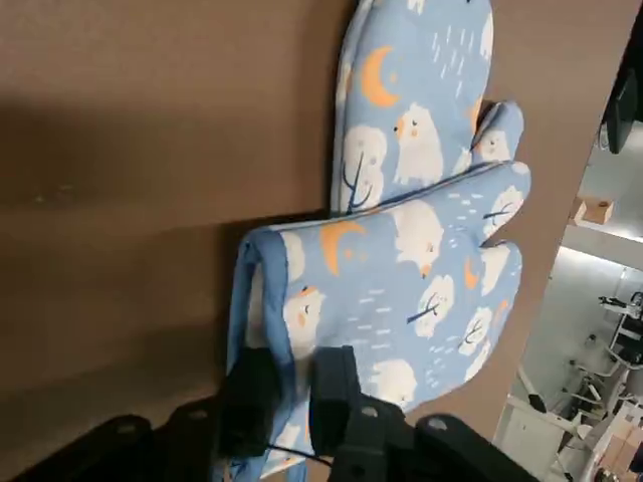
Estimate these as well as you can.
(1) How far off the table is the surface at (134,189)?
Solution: Its height is 0.000m.
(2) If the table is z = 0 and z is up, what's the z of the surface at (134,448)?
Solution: It's 0.070m up.
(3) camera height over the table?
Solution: It's 0.143m up.
